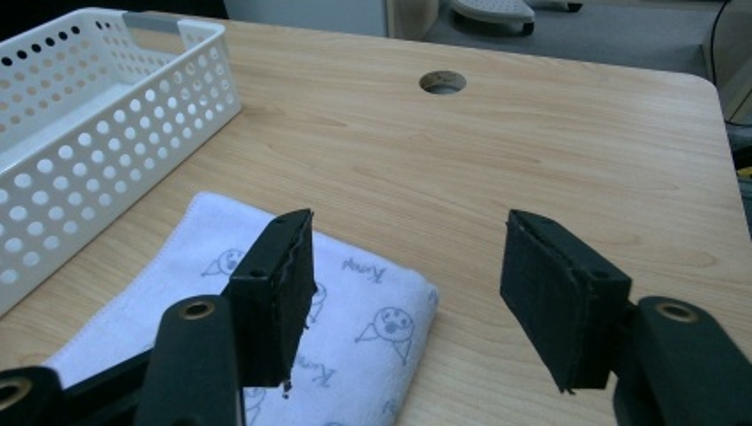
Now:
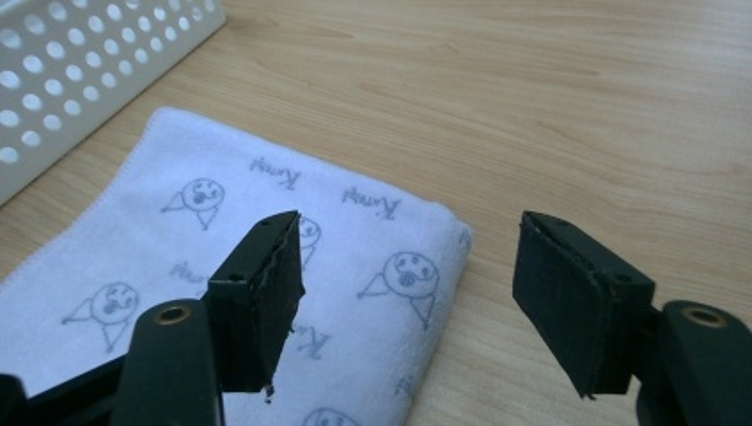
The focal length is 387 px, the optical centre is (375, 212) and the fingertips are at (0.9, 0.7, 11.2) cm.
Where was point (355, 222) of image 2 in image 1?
[352, 285]
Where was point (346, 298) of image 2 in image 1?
[346, 342]
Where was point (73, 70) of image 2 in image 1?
[125, 157]
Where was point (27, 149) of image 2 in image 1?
[84, 222]
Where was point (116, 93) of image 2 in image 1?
[153, 173]
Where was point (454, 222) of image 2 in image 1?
[425, 285]
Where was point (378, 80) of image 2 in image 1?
[368, 164]
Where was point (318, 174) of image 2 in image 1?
[323, 247]
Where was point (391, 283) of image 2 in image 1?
[379, 330]
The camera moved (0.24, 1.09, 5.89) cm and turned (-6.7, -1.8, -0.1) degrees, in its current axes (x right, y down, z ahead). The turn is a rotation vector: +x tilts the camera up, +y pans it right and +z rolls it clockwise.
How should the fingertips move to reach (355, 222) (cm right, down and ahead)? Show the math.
In image 1: (352, 285)
Lens distortion: small
With the camera's turn undone = (352, 285) rotated by (6.7, 1.8, 0.1) degrees = (364, 239)
Shift in y = 239 - 222 = 17 px
Pixels from centre = 239 - 212 = 27 px
Depth = (focal length · move down - pixels from centre · move ahead) / shift = (387 · 1.09 - 27 · 5.89) / 17 = (421.83 - 159.03) / 17 = 262.8 / 17 = 15.5 cm
Right of the camera = (x - centre x) · depth / focal length = (355 - 375) · 15.5 / 387 = -0.8 cm
Down from the camera = (y - centre y) · depth / focal length = (222 - 212) · 15.5 / 387 = 0.4 cm
Offset = (right, down, depth) - fingertips = (-0.8, 0.4, 15.5) - (0.9, 0.7, 11.2) = (-1.7, -0.3, 4.3) cm
If I closed now, would that point be between the fingertips? no
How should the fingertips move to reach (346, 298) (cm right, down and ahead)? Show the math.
In image 1: (346, 342)
Lens distortion: small
With the camera's turn undone = (346, 342) rotated by (6.7, 1.8, 0.1) degrees = (359, 293)
Shift in x = 359 - 346 = 13 px
Pixels from centre = 359 - 375 = -16 px
Depth = (focal length · move right - pixels from centre · move ahead) / shift = (387 · 0.24 - (-16) · 5.89) / 13 = (92.88 - (-94.24)) / 13 = 187.12 / 13 = 14.4 cm
Right of the camera = (x - centre x) · depth / focal length = (346 - 375) · 14.4 / 387 = -1.1 cm
Down from the camera = (y - centre y) · depth / focal length = (298 - 212) · 14.4 / 387 = 3.2 cm
Offset = (right, down, depth) - fingertips = (-1.1, 3.2, 14.4) - (0.9, 0.7, 11.2) = (-2.0, 2.5, 3.2) cm
If I closed now, would that point be between the fingertips? no
